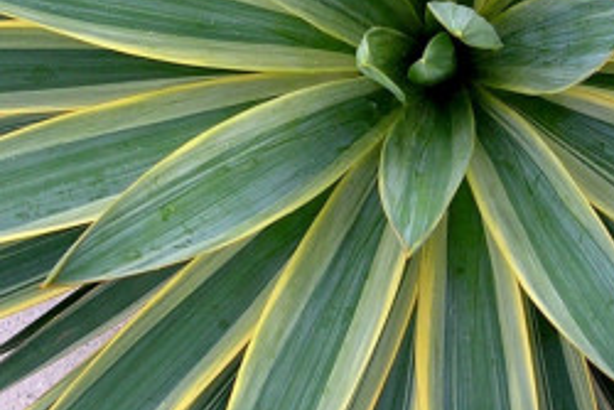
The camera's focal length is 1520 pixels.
The camera sees the central rosette at (428, 52) at a depth of 0.725 meters.
